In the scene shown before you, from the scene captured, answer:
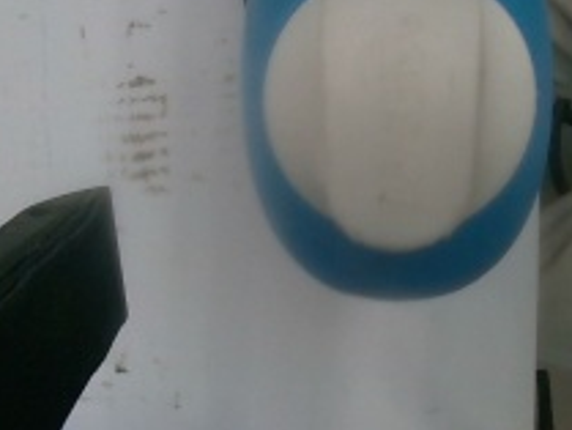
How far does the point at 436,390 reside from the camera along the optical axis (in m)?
0.361

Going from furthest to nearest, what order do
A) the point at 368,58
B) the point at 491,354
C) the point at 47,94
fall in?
the point at 47,94
the point at 491,354
the point at 368,58

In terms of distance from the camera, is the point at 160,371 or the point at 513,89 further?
the point at 160,371

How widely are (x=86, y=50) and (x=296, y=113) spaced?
334mm

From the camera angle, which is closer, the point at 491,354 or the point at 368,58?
the point at 368,58

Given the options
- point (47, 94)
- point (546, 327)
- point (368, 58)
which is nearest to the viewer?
point (368, 58)

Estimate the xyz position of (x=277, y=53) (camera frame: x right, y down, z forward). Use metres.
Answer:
(-0.001, -0.020, 0.074)

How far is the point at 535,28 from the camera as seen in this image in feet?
0.287

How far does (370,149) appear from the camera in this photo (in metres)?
0.072

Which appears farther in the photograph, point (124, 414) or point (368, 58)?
point (124, 414)

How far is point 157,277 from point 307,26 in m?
0.324

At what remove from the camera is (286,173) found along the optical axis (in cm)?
7.8

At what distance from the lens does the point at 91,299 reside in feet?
0.294

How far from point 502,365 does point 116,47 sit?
11.97 inches

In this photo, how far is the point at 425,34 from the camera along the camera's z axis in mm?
69

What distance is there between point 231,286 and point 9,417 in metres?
0.302

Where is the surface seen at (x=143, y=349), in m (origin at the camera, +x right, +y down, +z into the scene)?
(-0.088, 0.084, 0.385)

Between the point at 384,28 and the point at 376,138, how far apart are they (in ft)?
0.043

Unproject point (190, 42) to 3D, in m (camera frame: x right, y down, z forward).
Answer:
(-0.057, -0.104, 0.361)

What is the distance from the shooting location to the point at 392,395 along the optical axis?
1.198ft

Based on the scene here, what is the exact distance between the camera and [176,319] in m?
0.380

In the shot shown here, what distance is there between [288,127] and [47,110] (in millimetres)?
342

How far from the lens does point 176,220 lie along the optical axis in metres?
0.373
